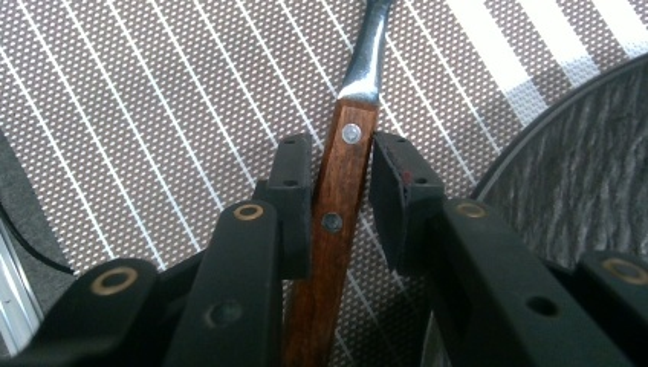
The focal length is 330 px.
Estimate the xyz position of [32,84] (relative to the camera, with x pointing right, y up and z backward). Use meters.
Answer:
(-0.121, 0.041, -0.137)

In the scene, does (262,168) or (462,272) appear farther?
(262,168)

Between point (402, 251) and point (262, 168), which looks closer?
point (402, 251)

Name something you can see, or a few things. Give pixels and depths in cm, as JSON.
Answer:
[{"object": "fork", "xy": [341, 222], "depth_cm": 10.9}, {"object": "striped woven placemat", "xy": [152, 115], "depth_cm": 13.8}]

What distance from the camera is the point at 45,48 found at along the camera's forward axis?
0.454 ft

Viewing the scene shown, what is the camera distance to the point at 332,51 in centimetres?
14.3

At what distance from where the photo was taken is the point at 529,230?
13.1cm

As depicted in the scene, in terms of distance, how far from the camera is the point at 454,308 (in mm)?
71

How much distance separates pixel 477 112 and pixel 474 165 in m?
0.023

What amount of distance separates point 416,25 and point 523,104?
0.186ft

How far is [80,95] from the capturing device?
13.7 centimetres

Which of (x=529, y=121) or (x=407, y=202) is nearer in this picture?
(x=407, y=202)

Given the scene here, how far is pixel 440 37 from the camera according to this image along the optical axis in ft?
0.463

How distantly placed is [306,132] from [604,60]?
5.24 inches

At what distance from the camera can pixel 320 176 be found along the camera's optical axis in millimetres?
113

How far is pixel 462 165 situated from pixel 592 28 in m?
0.086

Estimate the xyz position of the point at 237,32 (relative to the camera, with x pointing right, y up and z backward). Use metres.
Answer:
(-0.037, 0.065, -0.142)

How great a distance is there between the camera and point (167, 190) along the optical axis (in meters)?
0.135
